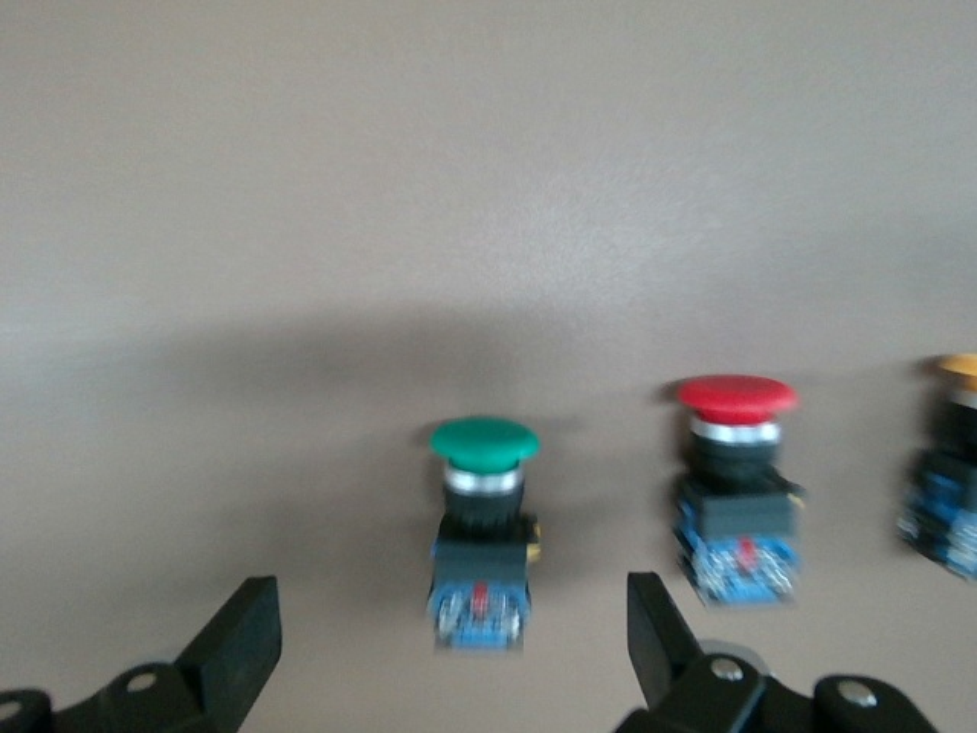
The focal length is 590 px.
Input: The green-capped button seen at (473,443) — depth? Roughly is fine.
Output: ~20 centimeters
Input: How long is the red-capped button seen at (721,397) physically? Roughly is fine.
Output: ~4 centimeters
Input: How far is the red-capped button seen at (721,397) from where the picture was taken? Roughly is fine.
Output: ~20 centimeters
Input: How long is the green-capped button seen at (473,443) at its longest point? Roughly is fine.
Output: ~4 centimeters
